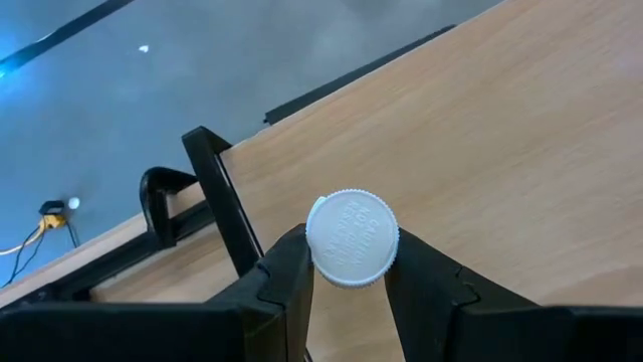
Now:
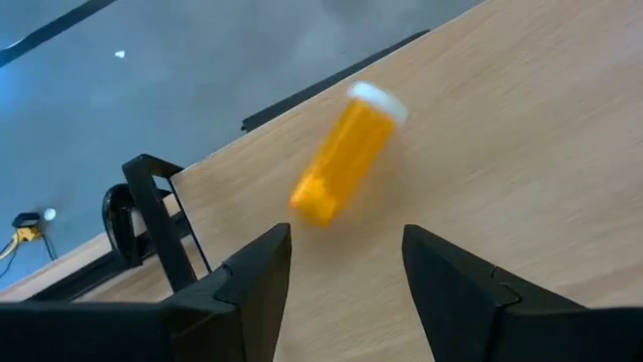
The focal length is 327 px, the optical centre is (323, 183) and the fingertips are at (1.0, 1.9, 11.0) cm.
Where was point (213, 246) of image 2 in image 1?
[261, 222]
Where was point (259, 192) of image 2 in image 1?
[307, 169]
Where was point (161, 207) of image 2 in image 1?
[218, 179]
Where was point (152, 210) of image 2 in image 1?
[211, 181]
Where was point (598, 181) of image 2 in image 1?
out of view
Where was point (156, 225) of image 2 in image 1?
[213, 196]
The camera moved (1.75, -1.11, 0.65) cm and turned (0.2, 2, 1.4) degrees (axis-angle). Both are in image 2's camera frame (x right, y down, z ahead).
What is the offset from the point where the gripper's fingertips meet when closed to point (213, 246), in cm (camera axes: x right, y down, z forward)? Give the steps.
Same point in image 1: (261, 222)
Lens distortion: small
Corrected for the turn = (261, 222) rotated by (-0.2, -2, -1.4) degrees = (250, 225)
Parallax in x = 250 - 213 = 37 px
Pixels from centre = 250 - 323 = -73 px
Depth = (focal length · move right - pixels from centre · move ahead) / parallax = (327 · 1.75 - (-73) · 0.65) / 37 = (572.25 - (-47.45)) / 37 = 619.7 / 37 = 16.7 cm
Right of the camera = (x - centre x) · depth / focal length = (213 - 323) · 16.7 / 327 = -5.6 cm
Down from the camera = (y - centre y) · depth / focal length = (246 - 183) · 16.7 / 327 = 3.2 cm
From the fingertips = (right, down, depth) - fingertips = (-5.6, 3.2, 16.7) - (1.0, 1.9, 11.0) = (-6.6, 1.3, 5.7) cm
Between the fingers? no
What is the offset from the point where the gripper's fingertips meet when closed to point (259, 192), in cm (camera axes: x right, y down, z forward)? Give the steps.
Same point in image 1: (307, 169)
Lens distortion: small
Corrected for the turn = (307, 169) rotated by (-0.2, -2, -1.4) degrees = (295, 171)
Parallax in x = 295 - 259 = 36 px
Pixels from centre = 295 - 323 = -28 px
Depth = (focal length · move right - pixels from centre · move ahead) / parallax = (327 · 1.75 - (-28) · 0.65) / 36 = (572.25 - (-18.2)) / 36 = 590.45 / 36 = 16.4 cm
Right of the camera = (x - centre x) · depth / focal length = (259 - 323) · 16.4 / 327 = -3.2 cm
Down from the camera = (y - centre y) · depth / focal length = (192 - 183) · 16.4 / 327 = 0.5 cm
From the fingertips = (right, down, depth) - fingertips = (-3.2, 0.5, 16.4) - (1.0, 1.9, 11.0) = (-4.2, -1.4, 5.4) cm
Between the fingers? no
